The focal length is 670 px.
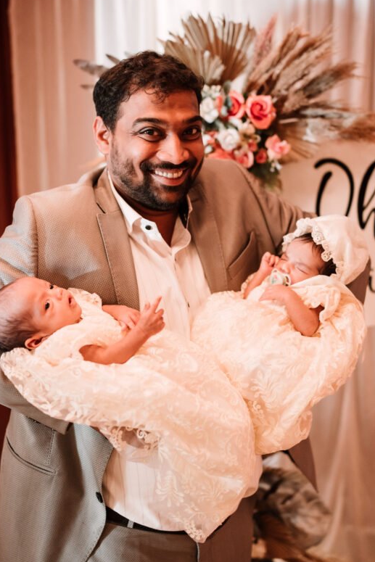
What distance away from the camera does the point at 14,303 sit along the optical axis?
150cm

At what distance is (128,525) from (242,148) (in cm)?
121

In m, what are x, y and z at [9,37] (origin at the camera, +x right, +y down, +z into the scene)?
(-0.73, -1.00, 2.70)

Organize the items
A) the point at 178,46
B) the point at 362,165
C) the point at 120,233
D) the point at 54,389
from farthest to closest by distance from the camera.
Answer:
1. the point at 362,165
2. the point at 178,46
3. the point at 120,233
4. the point at 54,389

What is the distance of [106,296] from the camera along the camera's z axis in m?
1.70

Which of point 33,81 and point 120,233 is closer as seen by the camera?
point 120,233

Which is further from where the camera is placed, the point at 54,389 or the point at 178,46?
the point at 178,46

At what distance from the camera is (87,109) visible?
2.75 metres

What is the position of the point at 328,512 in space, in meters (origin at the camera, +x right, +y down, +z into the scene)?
(0.53, 0.88, 2.58)

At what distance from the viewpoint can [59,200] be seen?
172 cm

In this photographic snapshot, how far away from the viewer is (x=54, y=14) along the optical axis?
266 centimetres

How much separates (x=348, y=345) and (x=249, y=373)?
0.25 meters

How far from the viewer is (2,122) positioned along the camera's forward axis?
2.73 metres

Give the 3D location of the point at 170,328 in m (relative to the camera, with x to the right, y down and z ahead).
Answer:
(-0.05, 0.13, 1.76)

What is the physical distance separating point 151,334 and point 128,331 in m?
0.10

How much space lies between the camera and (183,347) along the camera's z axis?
5.18ft

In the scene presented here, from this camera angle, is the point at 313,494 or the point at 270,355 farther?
the point at 313,494

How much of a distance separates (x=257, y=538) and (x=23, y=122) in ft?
6.21

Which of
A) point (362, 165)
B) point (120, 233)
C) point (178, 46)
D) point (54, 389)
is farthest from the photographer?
point (362, 165)

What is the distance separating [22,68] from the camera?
2.73 metres

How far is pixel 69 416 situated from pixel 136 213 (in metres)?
0.59

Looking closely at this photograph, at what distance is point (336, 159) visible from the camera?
8.46 ft

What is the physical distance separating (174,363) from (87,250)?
387 millimetres
